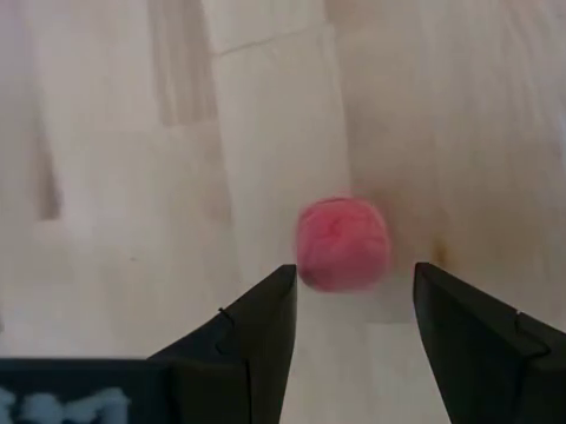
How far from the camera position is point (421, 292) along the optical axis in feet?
0.310

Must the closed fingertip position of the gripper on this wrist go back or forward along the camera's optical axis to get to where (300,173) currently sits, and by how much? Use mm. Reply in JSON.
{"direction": "forward", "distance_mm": 22}

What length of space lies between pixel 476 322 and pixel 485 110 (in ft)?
0.206

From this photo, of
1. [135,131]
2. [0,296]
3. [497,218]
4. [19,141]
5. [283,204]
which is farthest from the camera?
[0,296]

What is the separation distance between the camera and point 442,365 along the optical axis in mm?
83

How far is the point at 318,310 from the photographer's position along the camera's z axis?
0.134m

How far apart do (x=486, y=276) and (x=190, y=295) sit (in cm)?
11.2

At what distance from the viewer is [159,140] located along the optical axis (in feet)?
0.510

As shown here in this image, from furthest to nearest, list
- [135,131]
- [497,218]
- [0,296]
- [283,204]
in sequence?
[0,296], [135,131], [283,204], [497,218]

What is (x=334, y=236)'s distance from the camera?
0.355ft

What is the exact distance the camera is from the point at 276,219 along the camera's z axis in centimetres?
13.7

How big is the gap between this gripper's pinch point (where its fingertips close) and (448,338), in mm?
33

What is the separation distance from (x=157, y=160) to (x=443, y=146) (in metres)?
0.109

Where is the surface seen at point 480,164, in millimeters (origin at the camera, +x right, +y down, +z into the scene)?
(56, -14, 104)

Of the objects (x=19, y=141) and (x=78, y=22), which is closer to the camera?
(x=78, y=22)

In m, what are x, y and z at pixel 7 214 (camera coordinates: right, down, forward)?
(-0.140, 0.002, 0.208)

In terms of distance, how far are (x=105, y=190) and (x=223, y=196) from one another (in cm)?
6.1

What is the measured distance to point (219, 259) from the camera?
0.493ft

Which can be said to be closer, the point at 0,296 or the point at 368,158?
the point at 368,158

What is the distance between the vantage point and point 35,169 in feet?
0.631

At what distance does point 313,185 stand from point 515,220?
0.062m

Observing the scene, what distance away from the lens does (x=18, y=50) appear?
185 mm

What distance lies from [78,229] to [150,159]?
5.7 centimetres

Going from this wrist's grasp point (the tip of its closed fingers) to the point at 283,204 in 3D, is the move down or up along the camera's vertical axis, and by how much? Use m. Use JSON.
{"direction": "up", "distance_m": 0.022}

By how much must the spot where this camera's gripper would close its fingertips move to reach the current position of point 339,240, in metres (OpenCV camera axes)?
(-0.005, -0.011, 0.000)

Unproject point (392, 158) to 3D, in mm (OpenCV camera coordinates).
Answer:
(34, -16, 115)

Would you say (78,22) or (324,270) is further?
(78,22)
